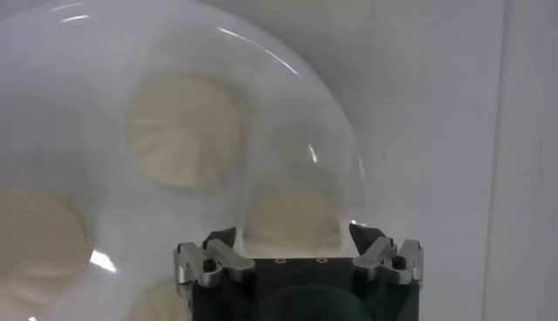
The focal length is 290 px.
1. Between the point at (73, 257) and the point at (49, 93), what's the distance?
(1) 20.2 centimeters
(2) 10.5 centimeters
(2)
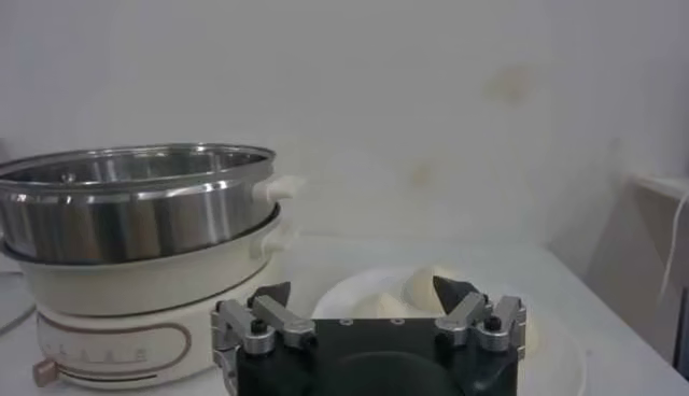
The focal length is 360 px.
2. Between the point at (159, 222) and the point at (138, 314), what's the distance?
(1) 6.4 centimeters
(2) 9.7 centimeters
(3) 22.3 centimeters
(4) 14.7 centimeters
(2)
